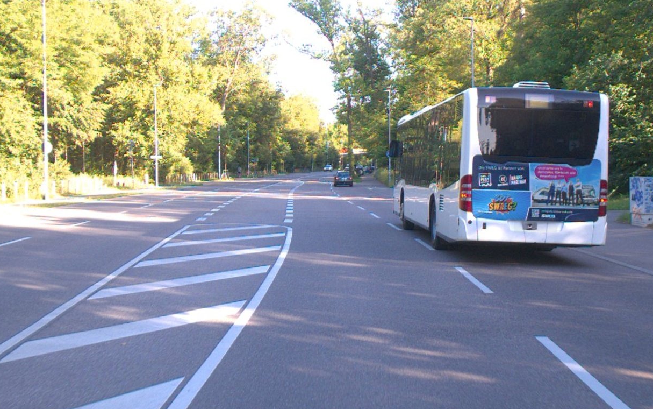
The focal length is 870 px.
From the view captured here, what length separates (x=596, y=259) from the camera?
1548 cm

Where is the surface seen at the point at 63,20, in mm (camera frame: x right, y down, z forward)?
(-14166, -9431, 46772)

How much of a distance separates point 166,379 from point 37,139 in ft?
166

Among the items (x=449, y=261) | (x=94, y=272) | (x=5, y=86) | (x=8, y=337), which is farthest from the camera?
(x=5, y=86)

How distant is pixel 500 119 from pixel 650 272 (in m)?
3.26

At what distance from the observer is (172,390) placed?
6.20 m

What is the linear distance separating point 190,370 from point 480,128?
8.13 m

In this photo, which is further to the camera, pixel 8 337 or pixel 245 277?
pixel 245 277

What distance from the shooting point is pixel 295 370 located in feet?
22.0

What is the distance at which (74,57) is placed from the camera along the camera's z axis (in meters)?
48.2

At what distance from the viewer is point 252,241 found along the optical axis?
18362 millimetres

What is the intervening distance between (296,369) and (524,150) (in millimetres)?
7856

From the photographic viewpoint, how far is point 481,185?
1361 cm

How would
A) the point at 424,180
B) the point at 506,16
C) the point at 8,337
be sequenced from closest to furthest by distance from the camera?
the point at 8,337 → the point at 424,180 → the point at 506,16

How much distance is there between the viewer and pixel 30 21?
46094 mm

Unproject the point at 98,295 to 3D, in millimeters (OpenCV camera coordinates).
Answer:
(-2716, 1028, 10432)

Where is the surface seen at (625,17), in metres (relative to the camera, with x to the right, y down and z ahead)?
(14.85, -8.84, 42.55)

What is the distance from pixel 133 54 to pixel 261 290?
70637 mm

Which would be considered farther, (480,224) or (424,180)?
(424,180)

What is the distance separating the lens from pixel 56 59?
46.3 m

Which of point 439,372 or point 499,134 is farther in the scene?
point 499,134

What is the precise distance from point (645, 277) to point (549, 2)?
47663 millimetres

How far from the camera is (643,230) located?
2353 centimetres
